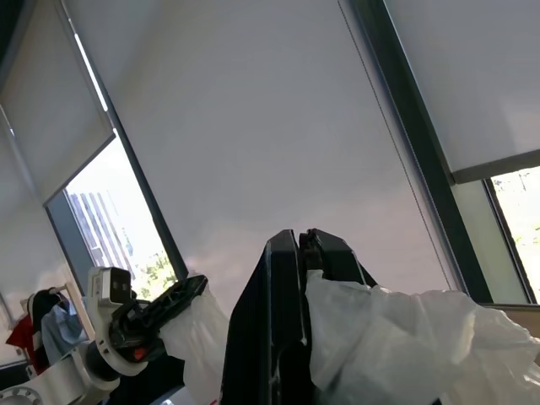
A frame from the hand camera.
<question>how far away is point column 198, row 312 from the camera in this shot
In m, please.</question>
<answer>Roughly 0.277 m</answer>
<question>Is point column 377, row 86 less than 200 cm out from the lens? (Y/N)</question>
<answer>Y</answer>
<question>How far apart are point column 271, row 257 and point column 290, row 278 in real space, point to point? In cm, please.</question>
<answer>Roughly 0.9 cm</answer>
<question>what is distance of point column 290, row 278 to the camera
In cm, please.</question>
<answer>Roughly 7.2 cm</answer>
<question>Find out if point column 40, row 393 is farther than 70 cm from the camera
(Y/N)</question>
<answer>N</answer>
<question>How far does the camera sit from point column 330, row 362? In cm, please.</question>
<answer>Roughly 6.0 cm</answer>
